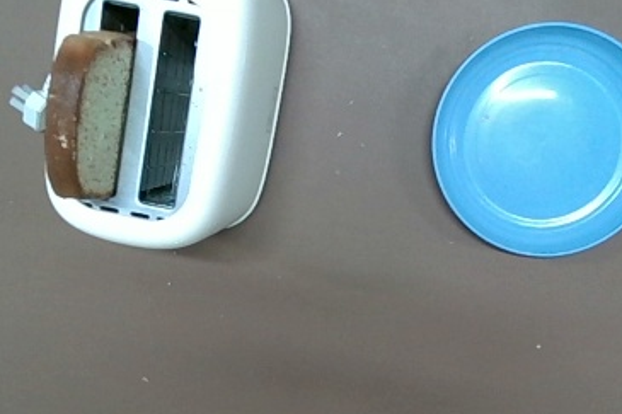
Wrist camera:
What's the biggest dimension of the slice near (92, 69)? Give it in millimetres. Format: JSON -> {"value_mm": 100}
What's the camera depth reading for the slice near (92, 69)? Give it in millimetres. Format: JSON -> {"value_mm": 384}
